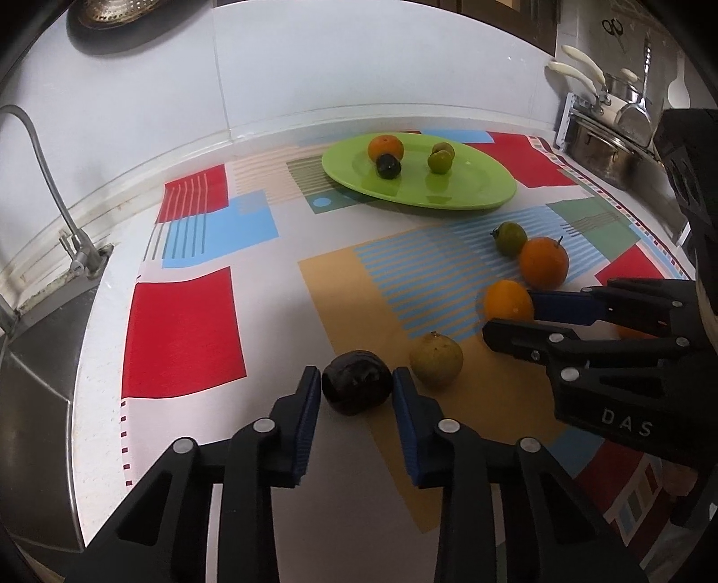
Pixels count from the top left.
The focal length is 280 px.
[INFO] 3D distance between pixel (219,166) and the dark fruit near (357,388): 13 in
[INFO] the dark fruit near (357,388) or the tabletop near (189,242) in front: The dark fruit
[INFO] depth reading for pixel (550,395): 5 in
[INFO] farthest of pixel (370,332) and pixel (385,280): Pixel (385,280)
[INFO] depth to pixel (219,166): 12 in
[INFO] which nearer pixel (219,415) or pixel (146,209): Pixel (219,415)
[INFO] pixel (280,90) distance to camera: 11 in
